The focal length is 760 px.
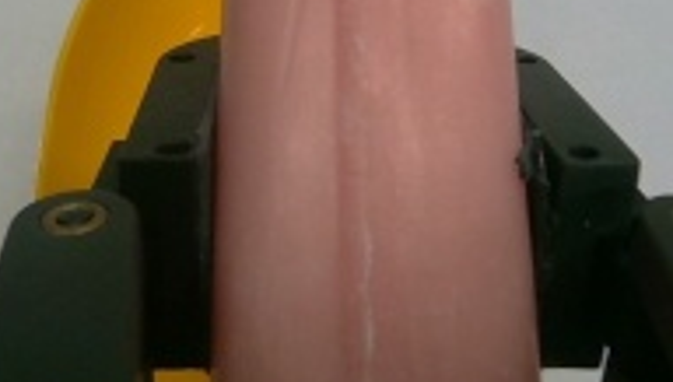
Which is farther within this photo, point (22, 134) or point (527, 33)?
point (527, 33)

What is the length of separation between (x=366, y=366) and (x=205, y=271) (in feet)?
0.070

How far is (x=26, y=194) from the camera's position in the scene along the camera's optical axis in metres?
0.170

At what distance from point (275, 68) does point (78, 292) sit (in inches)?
1.19

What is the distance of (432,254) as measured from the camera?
75 mm

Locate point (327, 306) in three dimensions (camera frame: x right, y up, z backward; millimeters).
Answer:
(-1, -11, -74)

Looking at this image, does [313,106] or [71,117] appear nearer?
[313,106]

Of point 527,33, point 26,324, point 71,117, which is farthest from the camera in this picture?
point 527,33

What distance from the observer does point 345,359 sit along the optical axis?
73 millimetres

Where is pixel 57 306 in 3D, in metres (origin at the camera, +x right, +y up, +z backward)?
(-0.024, -0.010, -0.065)

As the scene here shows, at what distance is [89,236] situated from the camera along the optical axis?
7.4 centimetres

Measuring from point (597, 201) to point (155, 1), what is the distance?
0.089 meters

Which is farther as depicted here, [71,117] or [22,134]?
[22,134]

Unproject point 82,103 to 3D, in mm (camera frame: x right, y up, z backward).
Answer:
(-43, 15, -126)

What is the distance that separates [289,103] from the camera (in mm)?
78

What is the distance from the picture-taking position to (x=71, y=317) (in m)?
0.064

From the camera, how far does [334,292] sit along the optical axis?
0.243 feet

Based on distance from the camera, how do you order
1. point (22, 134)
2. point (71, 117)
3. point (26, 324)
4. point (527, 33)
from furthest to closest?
1. point (527, 33)
2. point (22, 134)
3. point (71, 117)
4. point (26, 324)

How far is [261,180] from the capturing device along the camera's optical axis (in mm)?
78

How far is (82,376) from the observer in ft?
0.193

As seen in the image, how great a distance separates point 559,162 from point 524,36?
124mm

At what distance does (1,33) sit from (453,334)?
0.149 meters

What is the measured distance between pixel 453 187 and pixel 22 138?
0.421 feet
